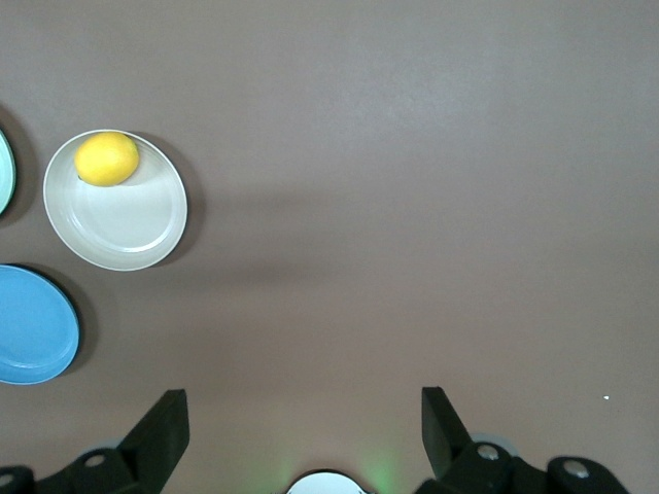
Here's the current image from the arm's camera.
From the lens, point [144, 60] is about 20.8 in away.
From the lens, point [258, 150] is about 22.1 in away.
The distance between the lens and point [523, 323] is 24.9 in.
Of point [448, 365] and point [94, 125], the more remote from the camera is point [448, 365].
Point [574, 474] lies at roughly 3.6 in from the camera.
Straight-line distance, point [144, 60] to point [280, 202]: 10.3 in.
